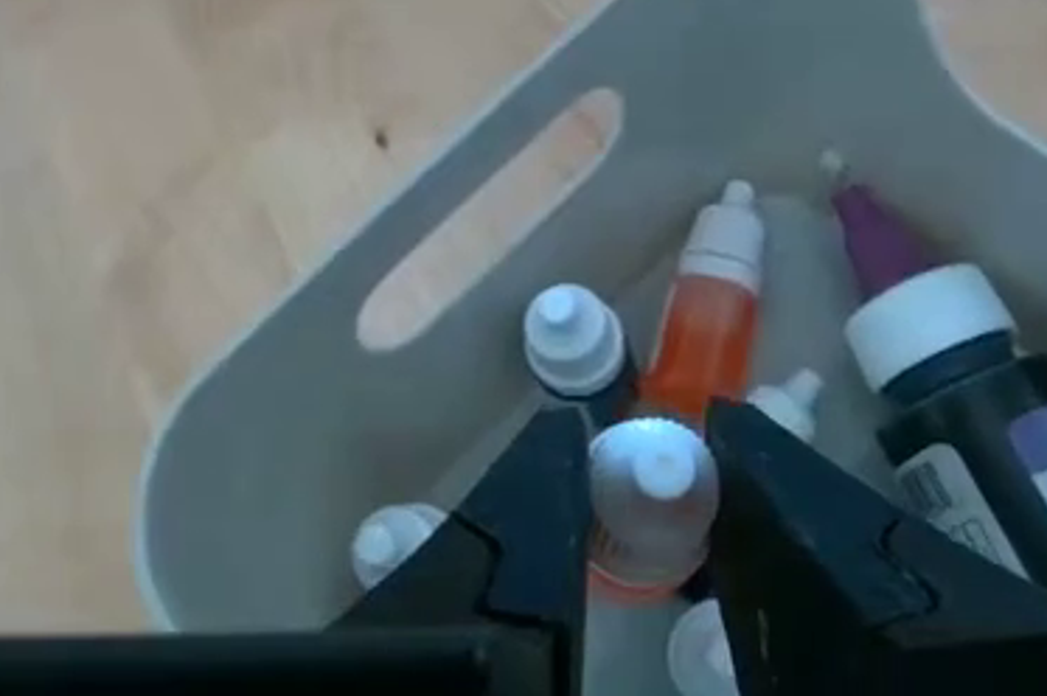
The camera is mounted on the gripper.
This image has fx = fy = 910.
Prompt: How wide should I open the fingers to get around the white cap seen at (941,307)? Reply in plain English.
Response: Around 1.4 cm across.

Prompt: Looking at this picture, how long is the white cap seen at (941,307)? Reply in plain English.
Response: Approximately 2.6 cm.

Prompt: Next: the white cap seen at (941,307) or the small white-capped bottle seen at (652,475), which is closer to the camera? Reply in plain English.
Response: The small white-capped bottle sits closer.

